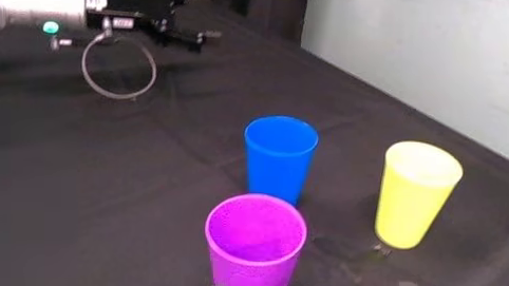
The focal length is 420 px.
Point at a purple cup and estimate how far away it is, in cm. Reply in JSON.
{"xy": [256, 232], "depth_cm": 30.9}
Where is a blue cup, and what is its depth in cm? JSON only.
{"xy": [282, 143], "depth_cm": 40.0}
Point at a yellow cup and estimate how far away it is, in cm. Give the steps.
Pixel: (432, 172)
Endpoints: (378, 235), (435, 146)
Apparent size = √((435 - 378)² + (235 - 146)²) = 106 px
Actual size ≈ 9.7 cm
Distance from the camera = focal length · actual size / apparent size = 420 · 9.7 / 106 = 38.4 cm
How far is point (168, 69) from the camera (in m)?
0.641
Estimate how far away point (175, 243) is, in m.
0.357
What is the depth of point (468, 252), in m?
0.391
